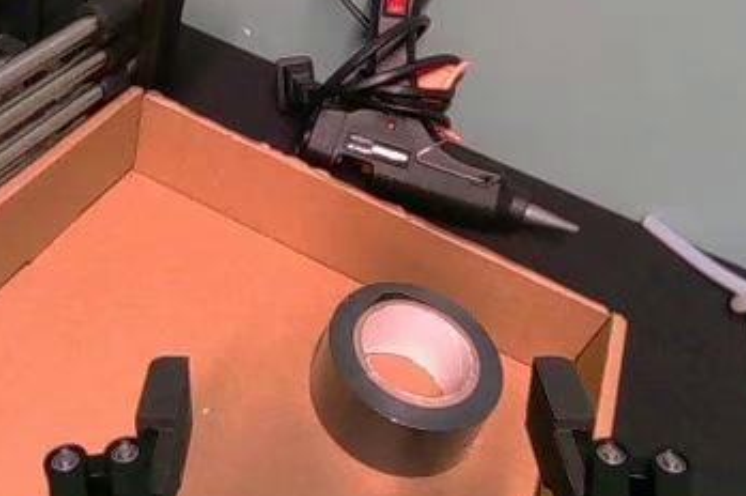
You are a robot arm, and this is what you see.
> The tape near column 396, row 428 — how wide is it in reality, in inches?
Roughly 2.2 inches.
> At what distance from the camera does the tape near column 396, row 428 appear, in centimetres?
Roughly 25.1 centimetres.
